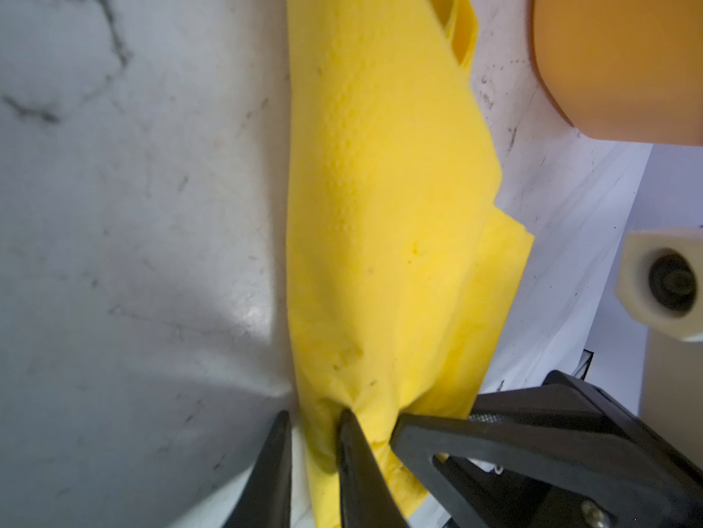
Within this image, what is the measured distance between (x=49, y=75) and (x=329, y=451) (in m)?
0.108

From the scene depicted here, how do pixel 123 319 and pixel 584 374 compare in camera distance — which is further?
pixel 584 374

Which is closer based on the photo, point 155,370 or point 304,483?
point 155,370

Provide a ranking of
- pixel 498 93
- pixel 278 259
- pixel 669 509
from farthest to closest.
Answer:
pixel 498 93, pixel 669 509, pixel 278 259

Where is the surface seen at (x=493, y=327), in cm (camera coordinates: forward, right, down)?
(13.2, 5.8, 2.5)

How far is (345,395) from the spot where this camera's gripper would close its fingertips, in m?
0.017

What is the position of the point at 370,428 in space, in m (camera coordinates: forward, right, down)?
(0.105, 0.006, 0.053)

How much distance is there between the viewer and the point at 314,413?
9.1 cm

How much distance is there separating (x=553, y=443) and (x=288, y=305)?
10.2 centimetres

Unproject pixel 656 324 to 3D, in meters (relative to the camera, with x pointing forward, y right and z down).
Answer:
(0.115, 0.103, 0.019)

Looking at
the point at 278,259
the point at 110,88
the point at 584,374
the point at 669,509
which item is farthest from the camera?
the point at 584,374

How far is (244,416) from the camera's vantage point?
0.083 m

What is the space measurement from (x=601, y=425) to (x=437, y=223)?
11.1 cm

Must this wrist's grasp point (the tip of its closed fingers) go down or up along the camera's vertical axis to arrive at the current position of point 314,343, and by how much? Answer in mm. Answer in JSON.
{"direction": "up", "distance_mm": 29}

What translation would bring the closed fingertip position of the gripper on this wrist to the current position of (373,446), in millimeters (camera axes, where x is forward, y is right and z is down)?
(18, 20, 13)

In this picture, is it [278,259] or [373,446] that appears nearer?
[278,259]

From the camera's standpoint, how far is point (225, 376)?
0.076m

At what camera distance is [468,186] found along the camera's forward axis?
9.2 cm

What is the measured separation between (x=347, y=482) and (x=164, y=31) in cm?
9.8

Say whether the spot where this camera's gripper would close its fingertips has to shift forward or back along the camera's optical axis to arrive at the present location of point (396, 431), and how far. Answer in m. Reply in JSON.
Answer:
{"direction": "forward", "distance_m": 0.024}

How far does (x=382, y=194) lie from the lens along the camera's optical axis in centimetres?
7.4

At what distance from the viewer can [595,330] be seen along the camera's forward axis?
0.528 metres

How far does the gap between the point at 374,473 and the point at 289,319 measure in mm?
40

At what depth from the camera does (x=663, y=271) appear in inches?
4.58

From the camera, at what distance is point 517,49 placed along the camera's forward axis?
130mm

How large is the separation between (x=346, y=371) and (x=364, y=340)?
0.034 ft

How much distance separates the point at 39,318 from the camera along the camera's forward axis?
0.152 ft
